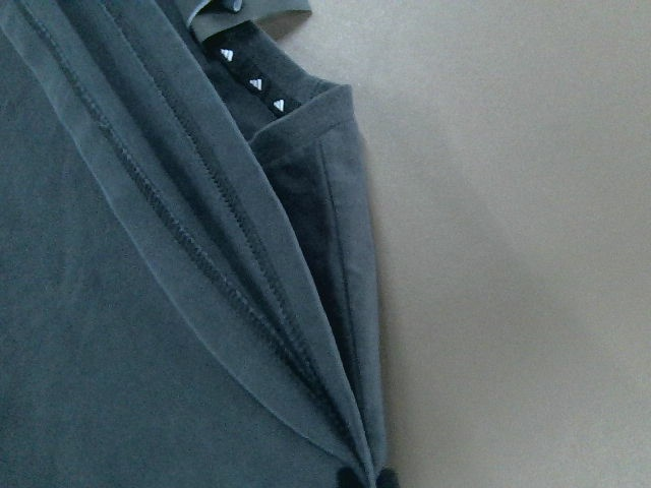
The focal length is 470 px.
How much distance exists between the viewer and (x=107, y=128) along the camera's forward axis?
222 mm

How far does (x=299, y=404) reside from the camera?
0.187m

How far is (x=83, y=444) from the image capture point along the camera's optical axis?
0.220 metres

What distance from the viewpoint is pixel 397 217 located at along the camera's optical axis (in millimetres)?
214

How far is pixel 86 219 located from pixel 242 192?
0.305ft

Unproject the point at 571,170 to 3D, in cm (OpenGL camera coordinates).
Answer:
(10.7, 3.2, -20.5)

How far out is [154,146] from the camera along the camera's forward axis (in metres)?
0.212

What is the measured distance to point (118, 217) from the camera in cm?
22.2

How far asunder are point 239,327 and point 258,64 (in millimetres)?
124

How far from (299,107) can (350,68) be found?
3.2cm

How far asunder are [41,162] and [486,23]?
229 mm

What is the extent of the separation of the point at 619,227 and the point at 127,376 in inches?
9.09

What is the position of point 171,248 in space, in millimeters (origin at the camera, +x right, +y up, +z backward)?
(-69, -3, -209)

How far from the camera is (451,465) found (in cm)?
20.4

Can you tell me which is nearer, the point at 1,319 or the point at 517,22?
the point at 517,22

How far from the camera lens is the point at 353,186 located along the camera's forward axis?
0.668 feet

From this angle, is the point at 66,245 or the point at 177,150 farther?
the point at 66,245

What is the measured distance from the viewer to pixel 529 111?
8.23 inches

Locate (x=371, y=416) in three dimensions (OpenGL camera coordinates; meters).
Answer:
(0.017, -0.066, -0.177)

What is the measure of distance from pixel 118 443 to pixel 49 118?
0.542ft

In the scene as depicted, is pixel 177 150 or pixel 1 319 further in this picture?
pixel 1 319
